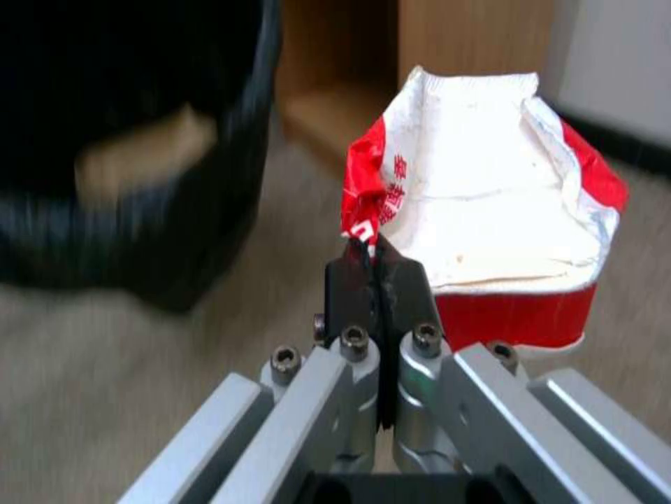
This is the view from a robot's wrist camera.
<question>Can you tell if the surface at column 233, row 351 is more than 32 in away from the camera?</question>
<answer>No.</answer>
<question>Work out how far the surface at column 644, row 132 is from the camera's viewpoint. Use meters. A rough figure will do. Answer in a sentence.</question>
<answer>The distance from the camera to the surface at column 644, row 132 is 0.55 m.</answer>
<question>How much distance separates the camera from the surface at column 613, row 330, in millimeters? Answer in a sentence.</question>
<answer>The surface at column 613, row 330 lies at roughly 364 mm from the camera.</answer>
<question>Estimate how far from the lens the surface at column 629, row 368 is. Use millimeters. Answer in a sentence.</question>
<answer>The surface at column 629, row 368 appears at a camera distance of 337 mm.</answer>
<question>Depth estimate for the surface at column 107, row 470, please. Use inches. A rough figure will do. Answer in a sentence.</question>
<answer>The distance between the lens and the surface at column 107, row 470 is 13 in.</answer>
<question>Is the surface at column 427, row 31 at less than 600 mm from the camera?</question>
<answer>Yes.</answer>
